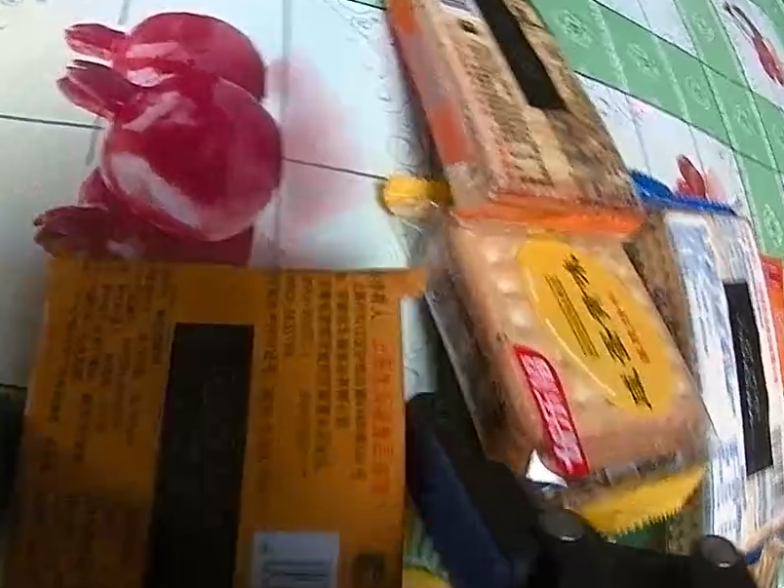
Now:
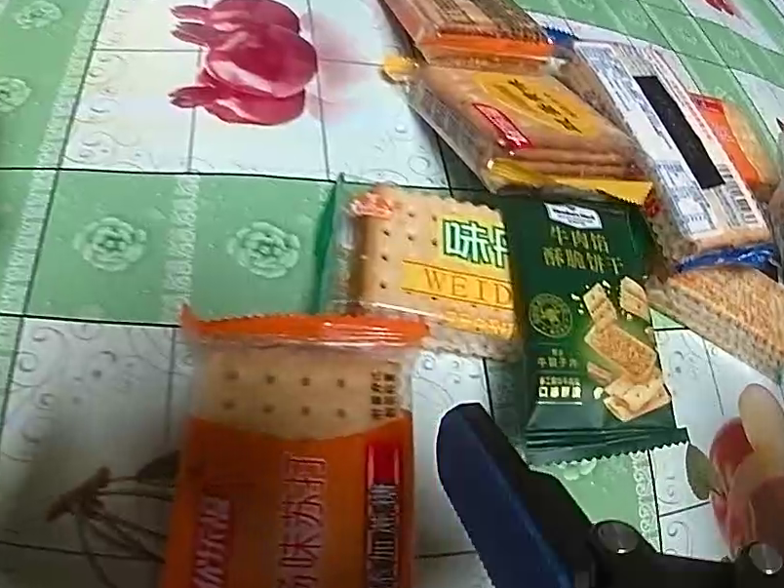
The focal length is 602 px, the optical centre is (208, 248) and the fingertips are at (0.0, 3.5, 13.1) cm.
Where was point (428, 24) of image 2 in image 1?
[479, 169]
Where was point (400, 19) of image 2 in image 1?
[427, 112]
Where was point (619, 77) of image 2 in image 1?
[708, 286]
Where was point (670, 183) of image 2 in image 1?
[718, 481]
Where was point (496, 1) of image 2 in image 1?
[576, 114]
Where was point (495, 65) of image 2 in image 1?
[554, 235]
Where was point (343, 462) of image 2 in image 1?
out of view
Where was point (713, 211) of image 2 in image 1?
[746, 512]
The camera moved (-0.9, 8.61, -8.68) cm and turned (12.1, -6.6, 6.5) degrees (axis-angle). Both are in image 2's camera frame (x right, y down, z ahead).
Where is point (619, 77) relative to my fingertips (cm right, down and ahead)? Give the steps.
Match in image 1: (708, 286)
Lens distortion: too large to triangulate
Estimated depth ~ 19.1 cm
Right of the camera ~ 16.4 cm
Down from the camera ~ -6.8 cm
From the fingertips = (right, down, depth) - fingertips = (16.4, -6.8, 19.1) - (0.0, 3.5, 13.1) = (16.4, -10.3, 6.0) cm
Would the fingertips close on that exact spot? no
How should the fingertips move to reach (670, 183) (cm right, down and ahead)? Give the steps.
Match in image 1: (718, 481)
Lens distortion: too large to triangulate
Estimated depth ~ 16.2 cm
Right of the camera ~ 16.0 cm
Down from the camera ~ -2.2 cm
From the fingertips = (right, down, depth) - fingertips = (16.0, -2.2, 16.2) - (0.0, 3.5, 13.1) = (16.0, -5.7, 3.1) cm
Would the fingertips close on that exact spot? no
